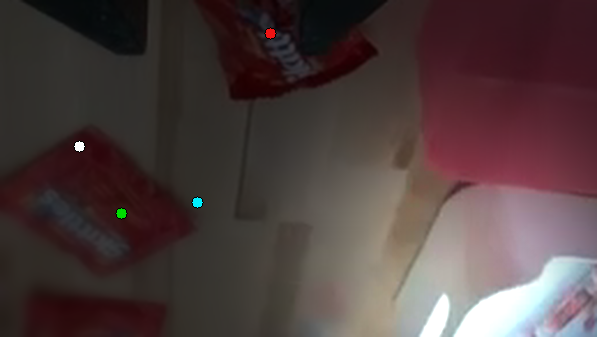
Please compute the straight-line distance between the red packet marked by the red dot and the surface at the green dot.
5.6 in.
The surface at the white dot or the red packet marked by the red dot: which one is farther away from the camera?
The surface at the white dot.
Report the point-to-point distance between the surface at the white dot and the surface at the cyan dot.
2.7 in.
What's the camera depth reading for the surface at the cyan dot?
15.8 in.
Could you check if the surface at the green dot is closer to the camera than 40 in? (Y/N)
Y.
